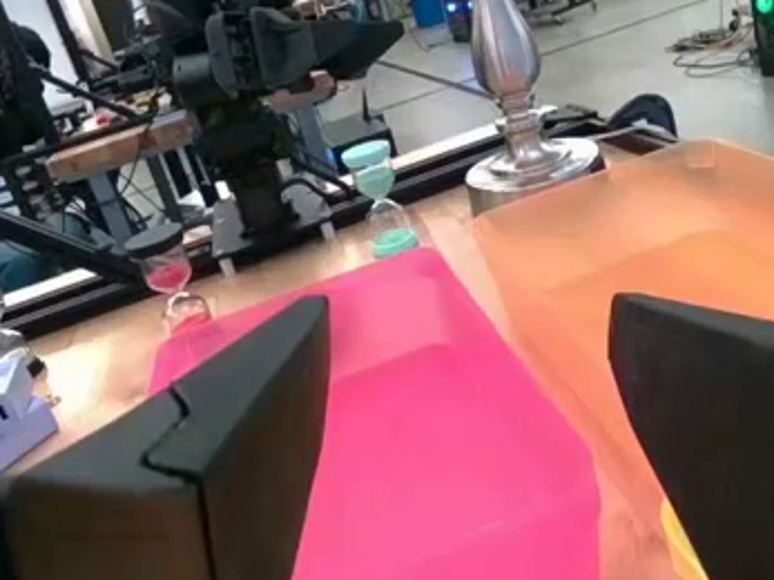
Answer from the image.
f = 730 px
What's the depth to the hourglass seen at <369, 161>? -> Around 614 millimetres
